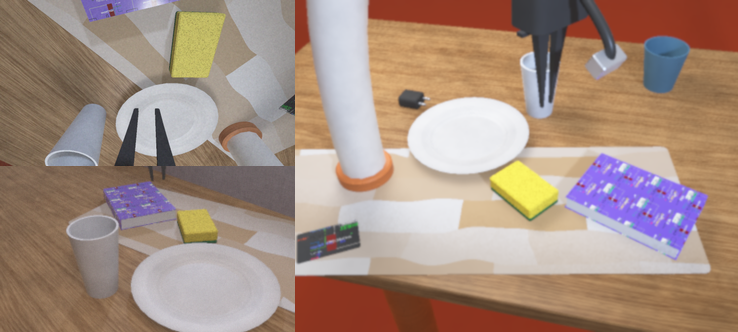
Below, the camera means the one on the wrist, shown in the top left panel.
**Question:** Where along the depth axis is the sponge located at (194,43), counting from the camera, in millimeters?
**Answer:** 193 millimeters

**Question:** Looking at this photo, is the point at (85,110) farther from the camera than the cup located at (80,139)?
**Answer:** Yes

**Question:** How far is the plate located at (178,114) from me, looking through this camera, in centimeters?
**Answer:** 29.0 centimeters

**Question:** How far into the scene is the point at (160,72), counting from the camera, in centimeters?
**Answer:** 24.4 centimeters

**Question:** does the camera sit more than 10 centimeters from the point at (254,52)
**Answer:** Yes

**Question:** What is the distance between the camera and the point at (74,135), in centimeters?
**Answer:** 20.1 centimeters

